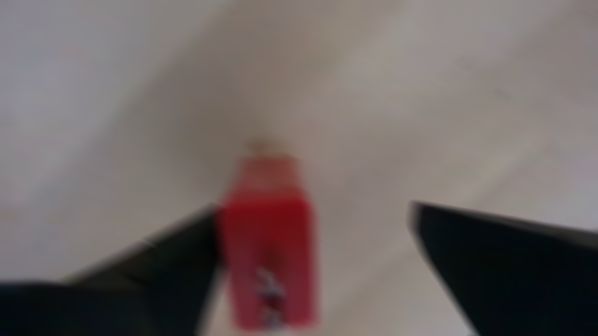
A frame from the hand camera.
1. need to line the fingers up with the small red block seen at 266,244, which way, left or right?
left
